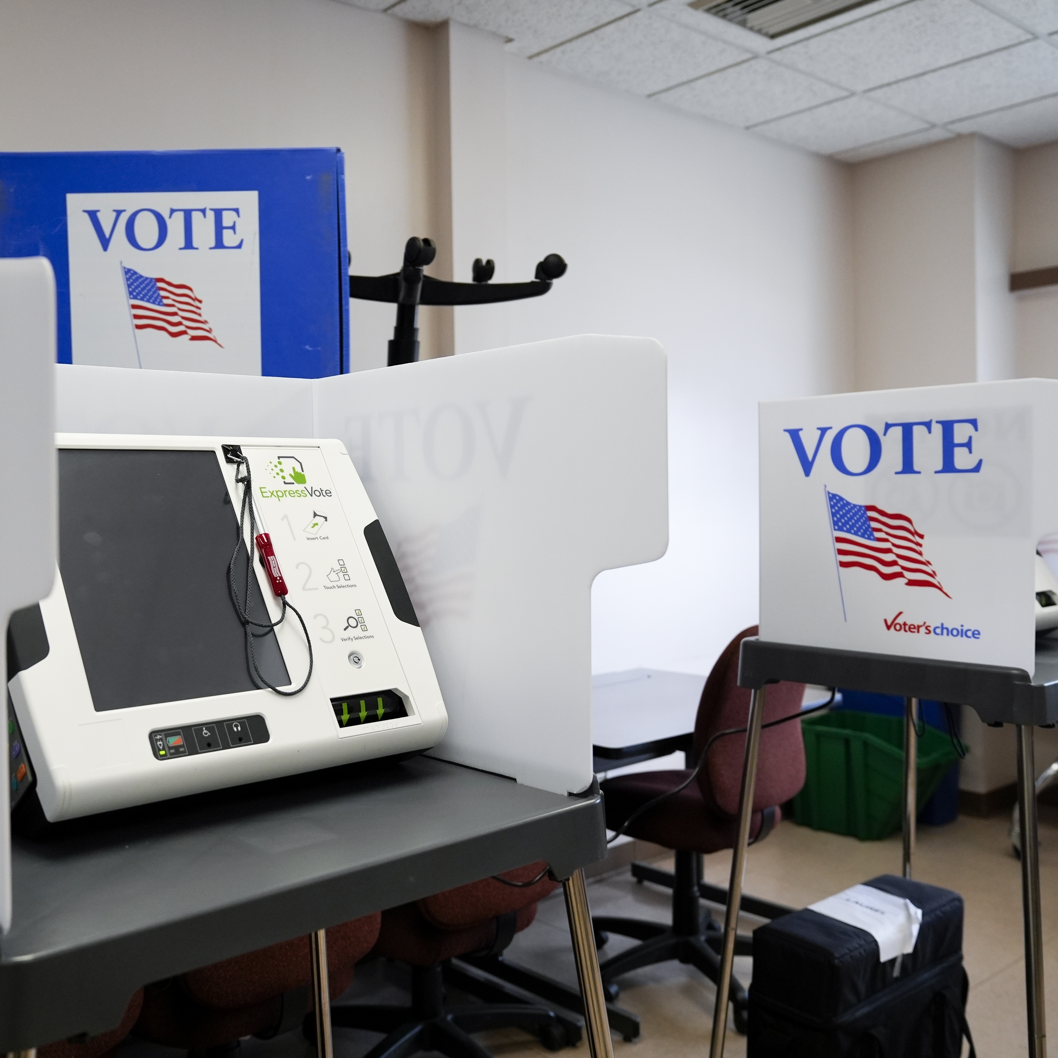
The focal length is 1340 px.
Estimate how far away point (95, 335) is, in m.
1.842
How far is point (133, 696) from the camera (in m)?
1.127
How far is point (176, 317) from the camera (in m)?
1.853
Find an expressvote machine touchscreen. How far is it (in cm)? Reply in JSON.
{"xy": [212, 625], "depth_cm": 120.2}
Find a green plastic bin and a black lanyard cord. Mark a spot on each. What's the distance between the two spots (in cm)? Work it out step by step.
Green plastic bin: at (864, 773), depth: about 364.2 cm
Black lanyard cord: at (245, 595), depth: about 123.3 cm
Offset across the image: about 161.0 cm
Depth offset = 364.2 - 123.3 = 240.9 cm
Distance = sqrt(offset across the image^2 + depth offset^2) = sqrt(161.0^2 + 240.9^2) = 289.7 cm
